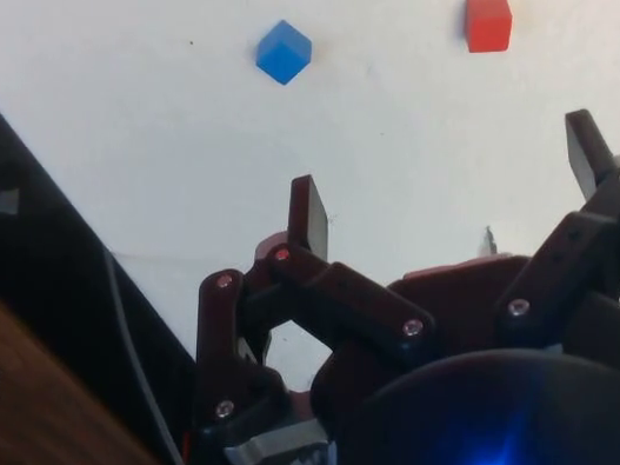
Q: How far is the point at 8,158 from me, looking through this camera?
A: 1690 mm
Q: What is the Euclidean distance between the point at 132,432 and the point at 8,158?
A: 849 mm
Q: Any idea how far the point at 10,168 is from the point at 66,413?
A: 841 mm
